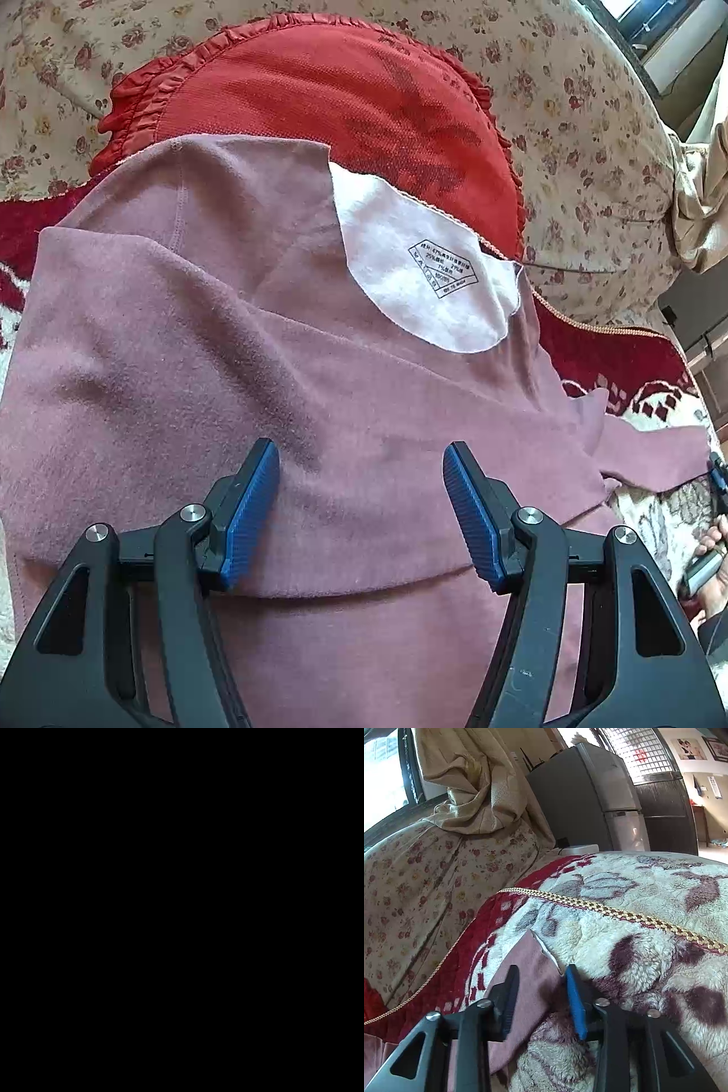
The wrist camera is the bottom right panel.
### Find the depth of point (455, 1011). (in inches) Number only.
8.9

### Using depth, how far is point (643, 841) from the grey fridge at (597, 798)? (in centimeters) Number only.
43.7

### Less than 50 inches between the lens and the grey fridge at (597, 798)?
Yep.

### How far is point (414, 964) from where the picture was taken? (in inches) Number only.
13.2

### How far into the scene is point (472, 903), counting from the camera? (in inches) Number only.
17.2

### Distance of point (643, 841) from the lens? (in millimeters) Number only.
858

